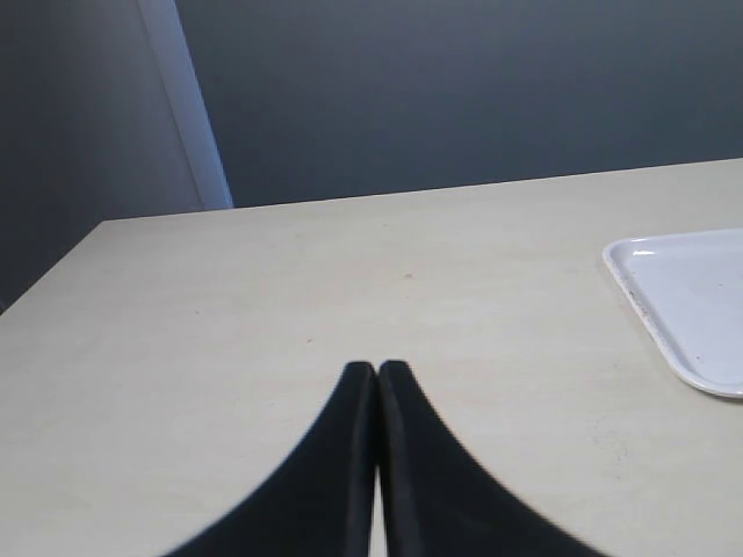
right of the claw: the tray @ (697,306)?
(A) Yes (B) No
(A)
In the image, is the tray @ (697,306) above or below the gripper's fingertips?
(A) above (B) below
(A)
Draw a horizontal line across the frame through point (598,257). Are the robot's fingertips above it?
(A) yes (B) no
(B)
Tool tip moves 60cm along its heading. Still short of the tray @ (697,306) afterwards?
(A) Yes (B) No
(B)
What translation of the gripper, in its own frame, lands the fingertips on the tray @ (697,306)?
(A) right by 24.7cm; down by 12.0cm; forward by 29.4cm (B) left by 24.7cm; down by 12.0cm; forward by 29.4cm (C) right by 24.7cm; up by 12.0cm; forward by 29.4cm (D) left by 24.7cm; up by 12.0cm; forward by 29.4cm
(A)
